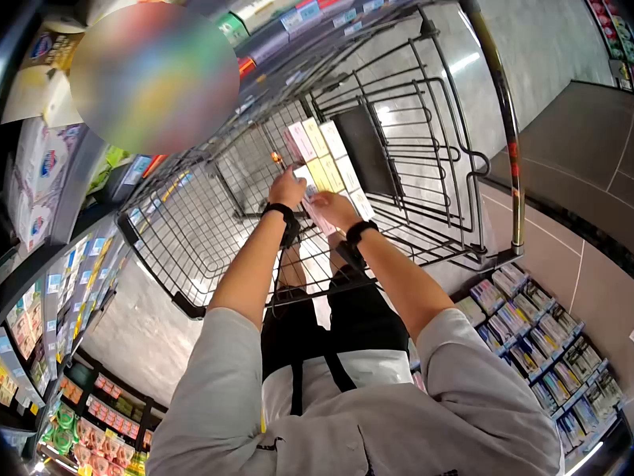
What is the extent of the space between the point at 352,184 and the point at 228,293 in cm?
43.3

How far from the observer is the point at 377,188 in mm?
585

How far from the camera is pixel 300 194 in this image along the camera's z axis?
531mm

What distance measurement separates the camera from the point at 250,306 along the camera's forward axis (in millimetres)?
331

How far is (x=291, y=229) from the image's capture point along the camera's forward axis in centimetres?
50.8

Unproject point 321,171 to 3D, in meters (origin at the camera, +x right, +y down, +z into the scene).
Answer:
(0.010, -0.172, 0.612)

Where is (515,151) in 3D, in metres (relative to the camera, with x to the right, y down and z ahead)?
(0.326, -0.142, 0.282)

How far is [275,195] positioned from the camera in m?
0.529

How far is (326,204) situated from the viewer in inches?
20.22

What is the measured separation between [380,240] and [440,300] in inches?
5.78

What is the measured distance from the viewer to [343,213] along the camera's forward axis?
19.30 inches

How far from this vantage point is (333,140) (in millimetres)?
576

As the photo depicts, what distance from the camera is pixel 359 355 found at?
525 mm

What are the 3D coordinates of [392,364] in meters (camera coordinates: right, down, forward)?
(0.179, 0.305, 0.511)

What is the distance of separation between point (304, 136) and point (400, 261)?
0.387 metres

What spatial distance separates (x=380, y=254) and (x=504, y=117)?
316 millimetres
